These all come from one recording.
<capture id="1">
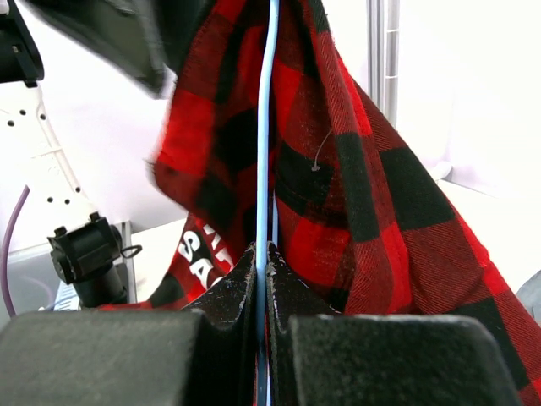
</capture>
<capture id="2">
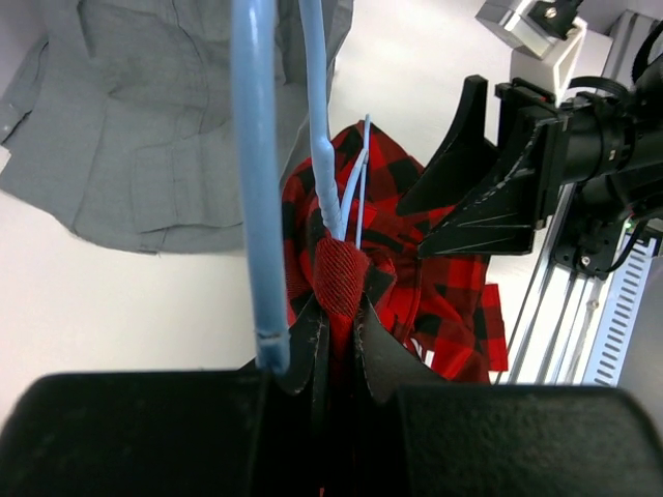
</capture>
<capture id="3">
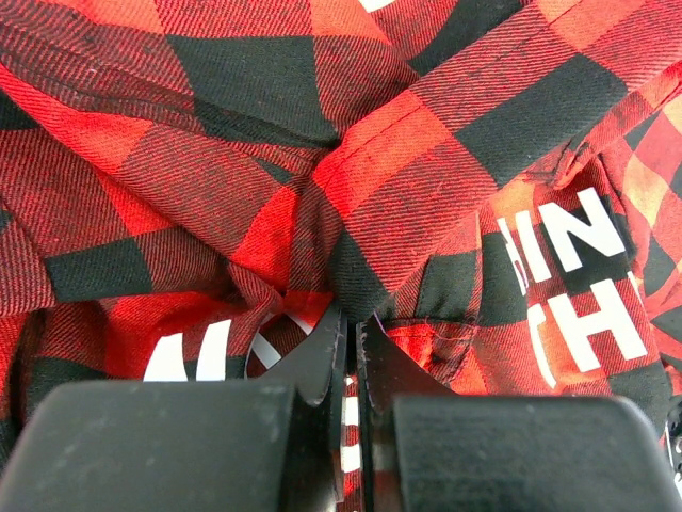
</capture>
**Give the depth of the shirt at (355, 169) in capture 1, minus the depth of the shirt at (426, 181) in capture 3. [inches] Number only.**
1.0

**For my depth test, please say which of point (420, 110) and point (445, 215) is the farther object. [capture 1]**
point (420, 110)

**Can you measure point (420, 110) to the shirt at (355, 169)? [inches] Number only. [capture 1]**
31.3

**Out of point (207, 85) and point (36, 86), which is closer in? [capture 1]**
point (207, 85)

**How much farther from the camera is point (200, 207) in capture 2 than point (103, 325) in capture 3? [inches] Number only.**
15.0

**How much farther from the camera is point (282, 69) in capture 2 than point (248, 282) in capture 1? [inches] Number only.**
14.8

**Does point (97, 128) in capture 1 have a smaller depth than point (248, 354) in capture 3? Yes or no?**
No.

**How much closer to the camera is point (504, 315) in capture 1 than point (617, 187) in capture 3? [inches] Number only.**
3.3

